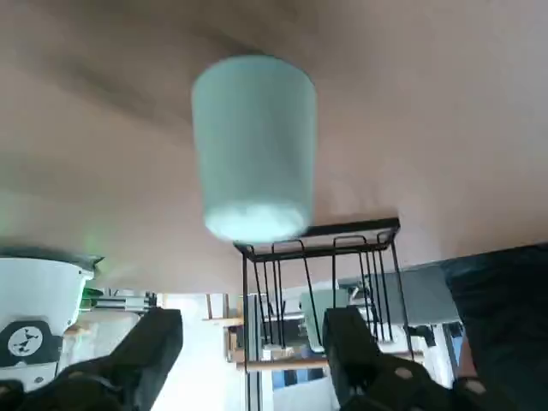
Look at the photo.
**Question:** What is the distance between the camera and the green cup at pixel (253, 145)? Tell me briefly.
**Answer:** The distance between the lens and the green cup at pixel (253, 145) is 15.9 centimetres.

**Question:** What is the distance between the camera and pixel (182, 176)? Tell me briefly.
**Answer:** The distance between the lens and pixel (182, 176) is 28.8 centimetres.

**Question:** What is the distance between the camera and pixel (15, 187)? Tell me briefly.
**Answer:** The distance between the lens and pixel (15, 187) is 28.8 centimetres.

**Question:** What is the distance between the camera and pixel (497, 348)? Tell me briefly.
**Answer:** The distance between the lens and pixel (497, 348) is 67.5 centimetres.

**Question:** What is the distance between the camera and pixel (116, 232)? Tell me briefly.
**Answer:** The distance between the lens and pixel (116, 232) is 41.3 centimetres.

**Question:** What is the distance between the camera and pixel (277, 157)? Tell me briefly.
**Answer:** The distance between the lens and pixel (277, 157) is 16.0 centimetres.

